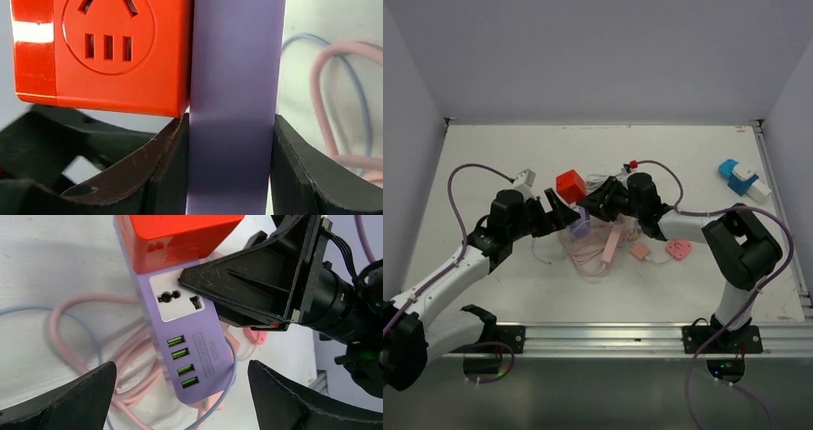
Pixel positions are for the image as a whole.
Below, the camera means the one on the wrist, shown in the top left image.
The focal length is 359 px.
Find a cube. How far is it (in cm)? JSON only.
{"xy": [103, 24], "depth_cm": 11.3}
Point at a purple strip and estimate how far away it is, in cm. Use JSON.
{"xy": [235, 85], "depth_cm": 12.3}
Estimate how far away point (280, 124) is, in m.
0.129
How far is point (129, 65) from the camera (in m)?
0.116
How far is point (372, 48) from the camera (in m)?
0.208
